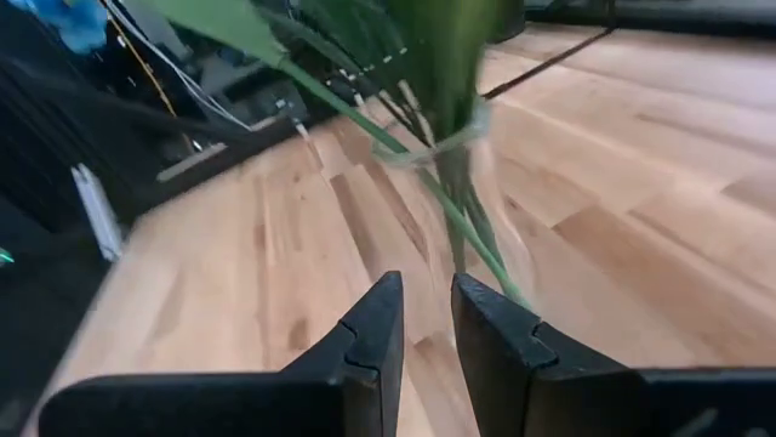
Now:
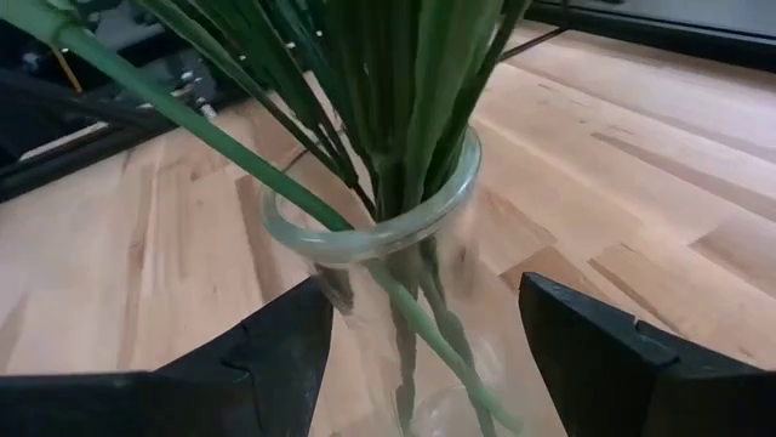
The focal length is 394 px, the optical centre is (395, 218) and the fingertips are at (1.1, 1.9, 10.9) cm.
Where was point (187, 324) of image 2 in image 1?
[306, 280]
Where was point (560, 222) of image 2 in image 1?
[604, 185]
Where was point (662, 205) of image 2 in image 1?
[695, 164]
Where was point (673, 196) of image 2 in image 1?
[705, 156]
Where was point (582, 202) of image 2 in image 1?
[624, 168]
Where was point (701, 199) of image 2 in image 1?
[730, 156]
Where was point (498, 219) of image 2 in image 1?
[550, 186]
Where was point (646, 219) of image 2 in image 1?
[680, 176]
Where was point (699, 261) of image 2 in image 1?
[724, 203]
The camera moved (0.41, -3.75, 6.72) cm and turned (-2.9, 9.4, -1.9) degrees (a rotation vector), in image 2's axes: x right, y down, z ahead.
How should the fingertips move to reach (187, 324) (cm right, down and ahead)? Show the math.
Match in image 1: (306, 280)
Lens distortion: small
Corrected for the turn = (306, 280) rotated by (2.9, -9.4, 1.9) degrees = (234, 258)
Shift in y = 258 - 324 = -66 px
Pixels from centre = 258 - 218 = 40 px
Depth = (focal length * move down - pixels from centre * move ahead) / shift = (394 * (-3.75) - 40 * 6.72) / (-66) = (-1477.5 - 268.8) / (-66) = -1746.3 / (-66) = 26.5 cm
Right of the camera: about -14.2 cm
Down from the camera: about 7.2 cm
From the fingertips = (right, down, depth) - fingertips = (-14.2, 7.2, 26.5) - (1.1, 1.9, 10.9) = (-15.3, 5.3, 15.6) cm
Between the fingers? no
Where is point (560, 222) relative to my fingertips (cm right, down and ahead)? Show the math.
Match in image 1: (604, 185)
Lens distortion: small
Corrected for the turn = (604, 185) rotated by (2.9, -9.4, 1.9) degrees = (529, 173)
Shift in y = 173 - 222 = -49 px
Pixels from centre = 173 - 218 = -45 px
Depth = (focal length * move down - pixels from centre * move ahead) / shift = (394 * (-3.75) - (-45) * 6.72) / (-49) = (-1477.5 - (-302.4)) / (-49) = -1175.1 / (-49) = 24.0 cm
Right of the camera = (x - centre x) * depth / focal length = (560 - 395) * 24.0 / 394 = 10.1 cm
Down from the camera = (y - centre y) * depth / focal length = (222 - 218) * 24.0 / 394 = 0.2 cm
From the fingertips = (right, down, depth) - fingertips = (10.1, 0.2, 24.0) - (1.1, 1.9, 10.9) = (9.0, -1.7, 13.1) cm
Between the fingers? no
